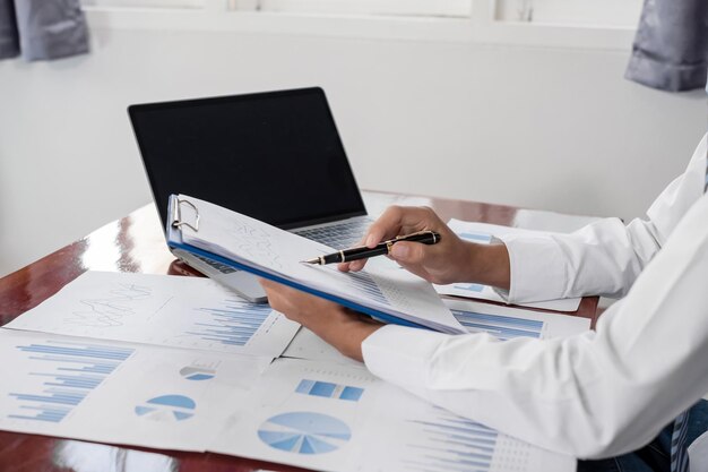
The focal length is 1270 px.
(1) Depth to the surface at (268, 326), please.
Solution: 121.1 centimetres
(2) Estimate the distance that separates the blue clipboard at (235, 265) and the printed document at (161, 315).
Solution: 16.8 centimetres
(3) How far is the laptop at (252, 166) from me, looking through this camera?
Solution: 148.2 centimetres
(4) Check: the clipboard at (193, 224) nearer than 70 centimetres to camera? Write 1 for yes and 0 for no.
Solution: 0
(5) Compute the norm of the vector from the laptop at (252, 166) to the clipboard at (193, 224).
Solution: 37.7 centimetres
